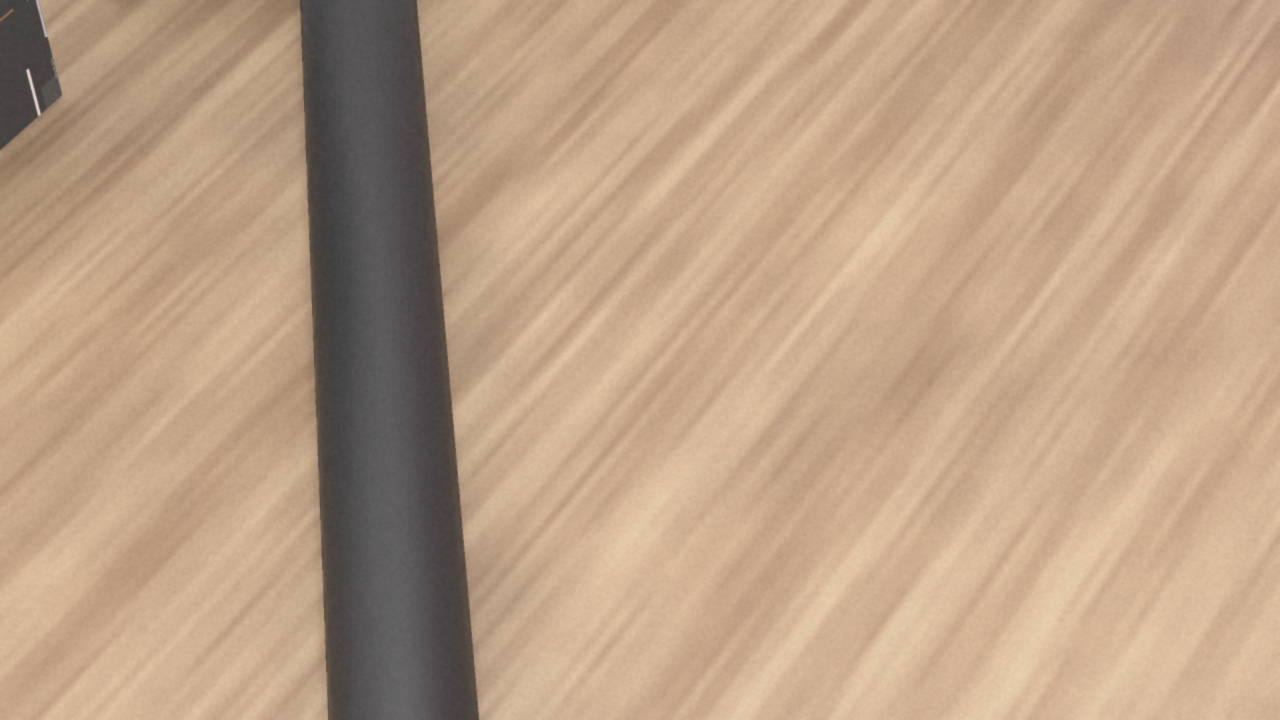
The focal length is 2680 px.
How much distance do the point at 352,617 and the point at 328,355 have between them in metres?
0.063

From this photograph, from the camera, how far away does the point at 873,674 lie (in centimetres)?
46.4

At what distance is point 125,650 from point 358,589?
51 millimetres

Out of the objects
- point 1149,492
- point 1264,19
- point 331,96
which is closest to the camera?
point 1149,492

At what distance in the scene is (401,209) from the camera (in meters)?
0.514

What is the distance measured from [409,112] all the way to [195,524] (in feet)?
0.322

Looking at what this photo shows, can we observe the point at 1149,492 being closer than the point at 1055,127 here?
Yes

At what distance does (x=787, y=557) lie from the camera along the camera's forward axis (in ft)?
1.583

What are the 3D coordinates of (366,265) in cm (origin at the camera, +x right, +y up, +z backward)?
(-5.1, 1.8, -50.1)

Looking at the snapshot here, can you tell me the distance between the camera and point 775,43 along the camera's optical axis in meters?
0.580

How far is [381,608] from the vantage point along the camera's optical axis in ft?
1.461

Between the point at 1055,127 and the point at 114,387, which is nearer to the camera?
the point at 114,387

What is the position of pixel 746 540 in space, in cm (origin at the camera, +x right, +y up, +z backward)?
(1.9, -3.3, -48.5)

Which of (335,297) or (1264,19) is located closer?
(335,297)

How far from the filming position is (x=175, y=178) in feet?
1.828

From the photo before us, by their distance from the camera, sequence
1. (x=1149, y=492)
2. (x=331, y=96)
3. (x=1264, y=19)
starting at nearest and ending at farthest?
(x=1149, y=492), (x=331, y=96), (x=1264, y=19)

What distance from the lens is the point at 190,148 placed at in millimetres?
563

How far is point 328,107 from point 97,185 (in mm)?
57

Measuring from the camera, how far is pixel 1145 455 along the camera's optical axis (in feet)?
1.628

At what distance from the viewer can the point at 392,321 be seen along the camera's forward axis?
0.491m

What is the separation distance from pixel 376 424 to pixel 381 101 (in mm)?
87

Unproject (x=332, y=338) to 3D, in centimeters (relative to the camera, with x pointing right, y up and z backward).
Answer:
(-5.7, 0.4, -49.2)

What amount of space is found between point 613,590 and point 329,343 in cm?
7.0
